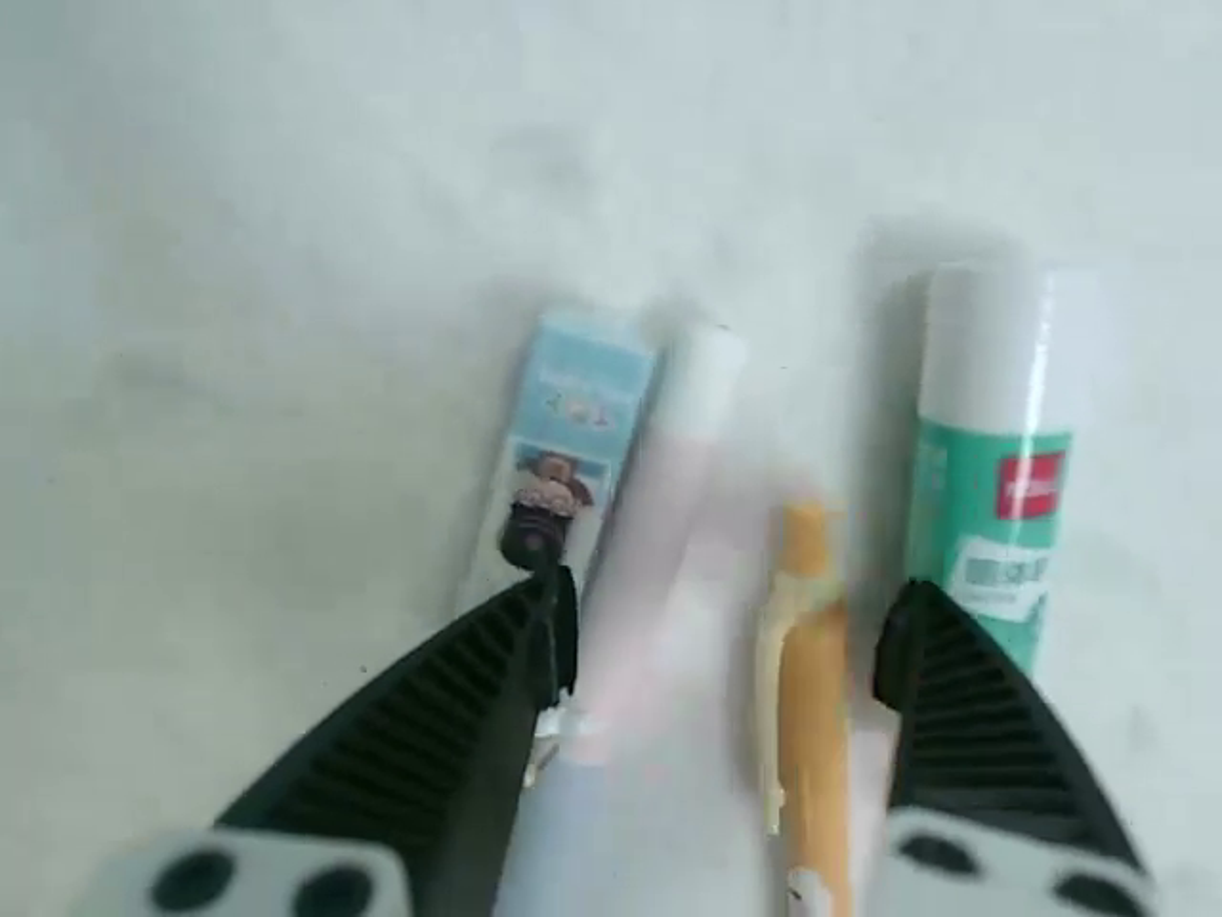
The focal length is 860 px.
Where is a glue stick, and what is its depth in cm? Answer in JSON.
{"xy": [986, 438], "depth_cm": 10.9}
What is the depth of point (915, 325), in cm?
12.0
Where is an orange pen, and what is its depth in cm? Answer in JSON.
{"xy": [810, 648], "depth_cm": 13.0}
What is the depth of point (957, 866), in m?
0.074
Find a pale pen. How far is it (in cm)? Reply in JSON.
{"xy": [648, 518], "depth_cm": 12.4}
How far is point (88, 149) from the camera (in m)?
0.116
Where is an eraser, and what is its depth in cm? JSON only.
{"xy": [585, 411], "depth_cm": 11.4}
